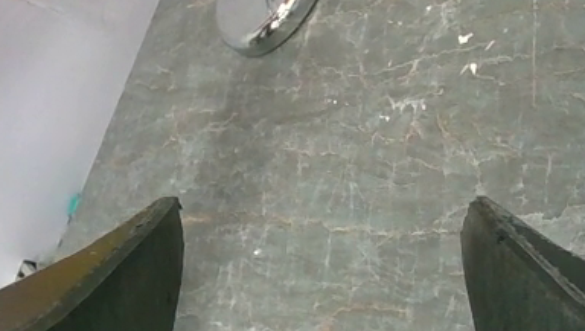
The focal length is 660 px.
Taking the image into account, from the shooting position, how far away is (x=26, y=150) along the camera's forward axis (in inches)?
33.35

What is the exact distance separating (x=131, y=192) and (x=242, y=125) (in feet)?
0.618

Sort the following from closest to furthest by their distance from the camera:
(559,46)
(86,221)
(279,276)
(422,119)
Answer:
(559,46) < (422,119) < (279,276) < (86,221)

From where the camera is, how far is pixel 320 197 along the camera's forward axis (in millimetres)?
485

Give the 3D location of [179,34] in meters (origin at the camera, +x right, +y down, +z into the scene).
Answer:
(-0.128, -0.149, 0.750)

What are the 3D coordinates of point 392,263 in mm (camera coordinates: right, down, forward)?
(63, 61, 415)

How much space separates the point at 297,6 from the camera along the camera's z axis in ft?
1.849

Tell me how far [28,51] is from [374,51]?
512mm

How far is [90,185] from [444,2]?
51.3 centimetres

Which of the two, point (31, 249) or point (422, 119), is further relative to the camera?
point (31, 249)

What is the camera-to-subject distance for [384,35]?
486mm

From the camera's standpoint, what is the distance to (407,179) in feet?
1.401

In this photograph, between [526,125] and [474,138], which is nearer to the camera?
[526,125]

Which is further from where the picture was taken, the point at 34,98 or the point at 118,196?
the point at 34,98

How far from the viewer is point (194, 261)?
58.3 cm

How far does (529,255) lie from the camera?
4.09 inches

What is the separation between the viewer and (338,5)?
53.9 centimetres

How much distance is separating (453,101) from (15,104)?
1.988 feet

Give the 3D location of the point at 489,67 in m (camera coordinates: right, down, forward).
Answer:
(0.123, -0.061, 0.401)

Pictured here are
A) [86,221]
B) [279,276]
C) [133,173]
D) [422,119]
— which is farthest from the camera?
[86,221]

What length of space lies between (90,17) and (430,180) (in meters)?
0.597

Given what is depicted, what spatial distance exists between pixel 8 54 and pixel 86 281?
2.598 ft

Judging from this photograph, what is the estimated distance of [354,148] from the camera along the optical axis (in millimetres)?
474
